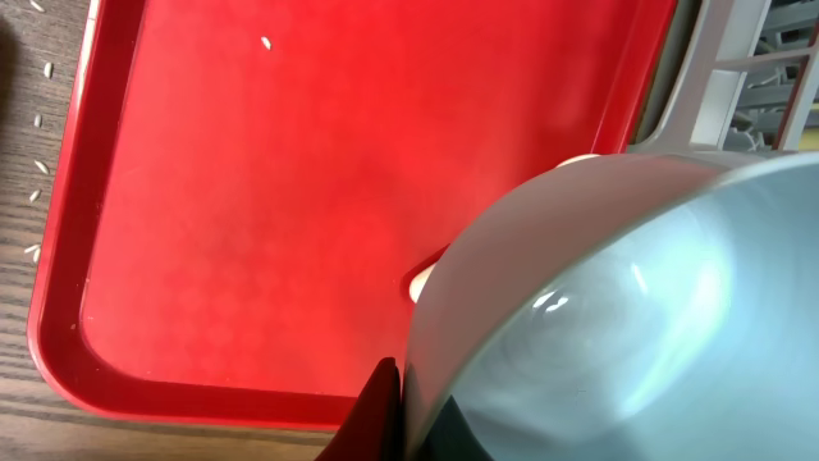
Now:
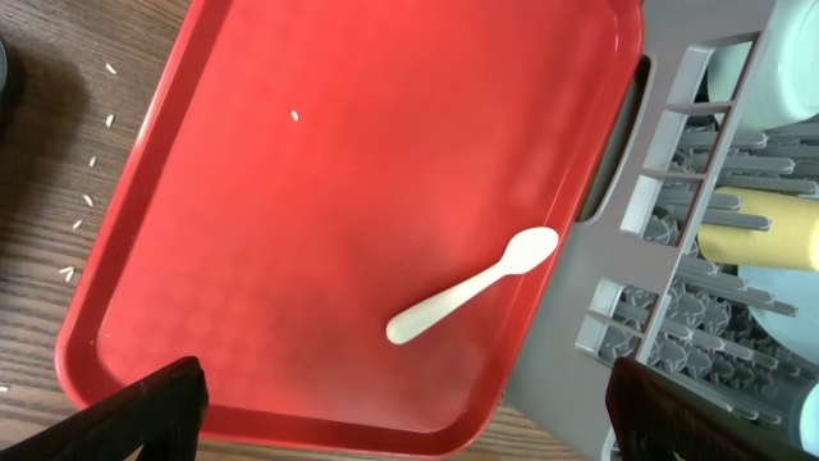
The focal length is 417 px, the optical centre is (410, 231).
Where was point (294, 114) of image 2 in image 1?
[266, 41]
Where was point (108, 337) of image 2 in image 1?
[91, 320]
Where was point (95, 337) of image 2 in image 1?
[76, 321]
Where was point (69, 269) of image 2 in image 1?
[35, 248]
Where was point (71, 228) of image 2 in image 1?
[28, 201]
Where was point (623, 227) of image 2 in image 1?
[694, 140]
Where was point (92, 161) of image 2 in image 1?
[37, 121]
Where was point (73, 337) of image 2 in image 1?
[45, 321]
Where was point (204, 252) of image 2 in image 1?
[184, 217]
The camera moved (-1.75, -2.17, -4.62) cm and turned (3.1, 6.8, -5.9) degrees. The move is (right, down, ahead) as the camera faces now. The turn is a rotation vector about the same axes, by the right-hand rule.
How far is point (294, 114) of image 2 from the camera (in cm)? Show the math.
Match in image 1: (266, 41)
Lens distortion: small
Corrected for the turn = (266, 41) rotated by (-3.1, -6.8, 5.9) degrees = (232, 43)
Disparity in y = 43 - 114 = -71 px
Pixels from centre = 43 - 231 = -188 px
Depth = (focal length × move down - pixels from centre × move ahead) / disparity = (417 × (-2.17) - (-188) × (-4.62)) / (-71) = (-904.89 - 868.56) / (-71) = -1773.45 / (-71) = 25.0 cm
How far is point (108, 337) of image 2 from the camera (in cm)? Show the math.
Match in image 1: (91, 320)
Lens distortion: small
Corrected for the turn = (91, 320) rotated by (-3.1, -6.8, 5.9) degrees = (-10, 315)
Disparity in x = -10 - 108 = -118 px
Pixels from centre = -10 - 410 = -420 px
Depth = (focal length × move right - pixels from centre × move ahead) / disparity = (417 × (-1.75) - (-420) × (-4.62)) / (-118) = (-729.75 - 1940.4) / (-118) = -2670.15 / (-118) = 22.6 cm
